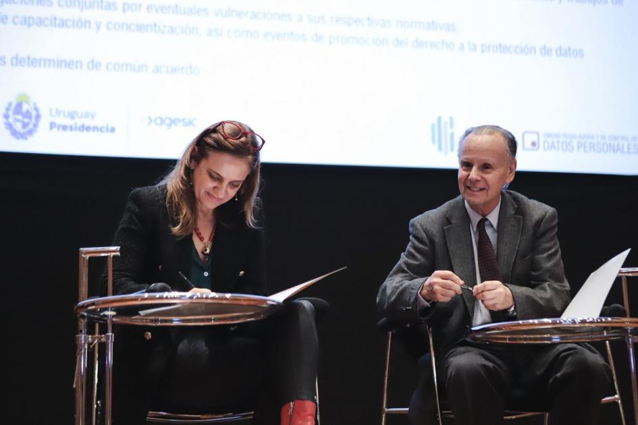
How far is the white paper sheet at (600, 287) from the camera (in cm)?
460.2
